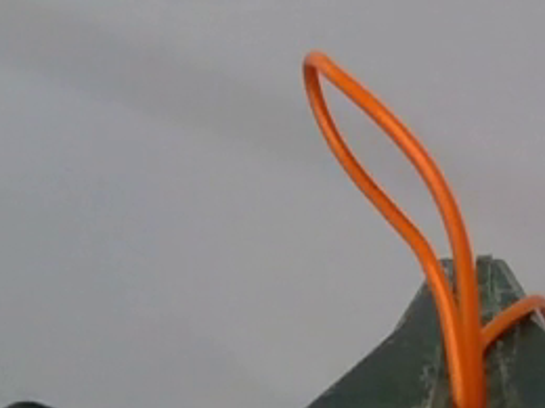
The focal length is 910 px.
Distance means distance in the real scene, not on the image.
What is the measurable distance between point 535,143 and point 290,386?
1.179 feet

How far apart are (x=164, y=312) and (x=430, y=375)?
2.620ft

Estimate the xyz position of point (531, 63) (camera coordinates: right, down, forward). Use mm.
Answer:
(260, -142, 882)

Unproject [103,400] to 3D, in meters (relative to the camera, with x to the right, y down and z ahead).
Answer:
(-0.150, 0.182, 0.904)

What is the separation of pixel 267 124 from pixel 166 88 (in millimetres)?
94

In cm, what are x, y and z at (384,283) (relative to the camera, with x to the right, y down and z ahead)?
(11.7, 8.3, 94.3)

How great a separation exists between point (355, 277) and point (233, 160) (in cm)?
18.9

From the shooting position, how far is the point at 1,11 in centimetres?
72.9

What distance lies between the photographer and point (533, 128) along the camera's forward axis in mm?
915

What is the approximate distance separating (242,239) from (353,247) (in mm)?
115

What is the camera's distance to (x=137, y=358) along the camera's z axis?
0.893 m

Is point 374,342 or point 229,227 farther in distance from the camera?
point 374,342

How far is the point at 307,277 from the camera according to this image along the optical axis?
2.995ft

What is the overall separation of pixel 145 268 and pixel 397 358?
768 mm

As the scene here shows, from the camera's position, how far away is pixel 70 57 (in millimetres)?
758

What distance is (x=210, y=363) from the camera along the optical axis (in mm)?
920

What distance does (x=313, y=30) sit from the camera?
80.3cm

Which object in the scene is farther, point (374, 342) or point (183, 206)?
point (374, 342)

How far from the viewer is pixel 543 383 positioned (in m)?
0.087

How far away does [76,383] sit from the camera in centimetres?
88.7
